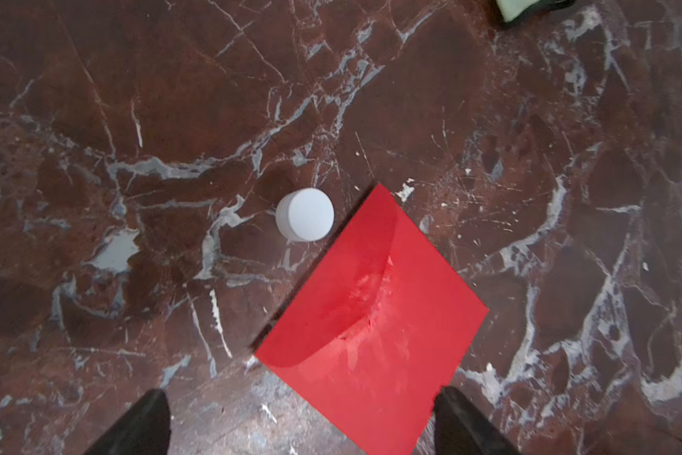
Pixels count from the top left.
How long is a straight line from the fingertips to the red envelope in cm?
Roughly 10.0 centimeters
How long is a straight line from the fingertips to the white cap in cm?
Roughly 8.3 centimeters
